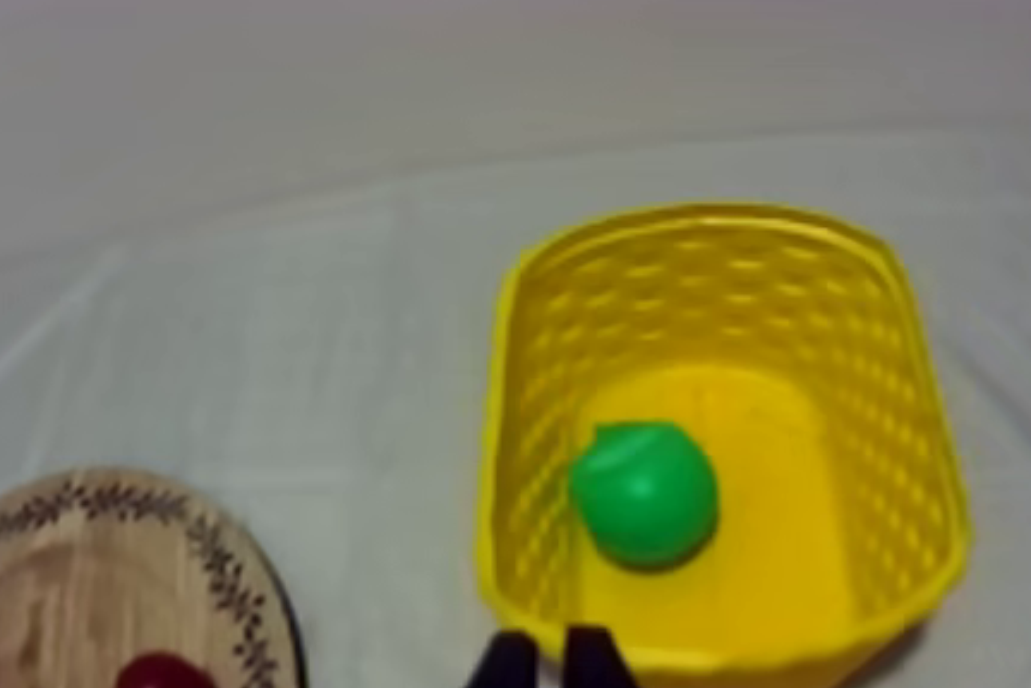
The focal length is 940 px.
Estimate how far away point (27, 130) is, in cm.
53.3
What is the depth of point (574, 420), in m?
0.459
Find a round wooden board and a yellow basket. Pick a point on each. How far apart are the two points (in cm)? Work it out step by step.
Round wooden board: pixel (97, 571), depth ≈ 44.8 cm
Yellow basket: pixel (713, 320), depth ≈ 45.6 cm
Offset in the image plane ≈ 35.0 cm
Depth offset = 45.6 - 44.8 = 0.8 cm
Distance = sqrt(offset in the image plane^2 + depth offset^2) = sqrt(35.0^2 + 0.8^2) = 35.0 cm
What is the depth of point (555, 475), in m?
0.429
